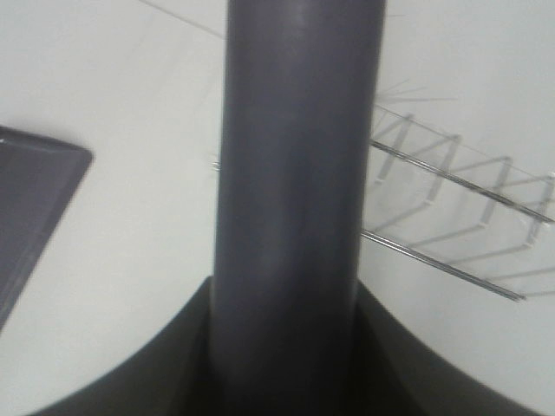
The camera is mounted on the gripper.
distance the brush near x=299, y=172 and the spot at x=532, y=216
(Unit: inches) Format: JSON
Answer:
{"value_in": 16.1}
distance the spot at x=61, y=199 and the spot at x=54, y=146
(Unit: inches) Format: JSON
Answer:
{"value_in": 1.8}
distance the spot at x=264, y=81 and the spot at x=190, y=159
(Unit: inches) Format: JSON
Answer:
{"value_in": 11.8}
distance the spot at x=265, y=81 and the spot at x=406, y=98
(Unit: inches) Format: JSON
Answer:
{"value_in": 14.5}
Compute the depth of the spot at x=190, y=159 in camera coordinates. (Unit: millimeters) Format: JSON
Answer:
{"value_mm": 378}
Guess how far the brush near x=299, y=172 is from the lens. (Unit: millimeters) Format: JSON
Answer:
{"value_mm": 86}
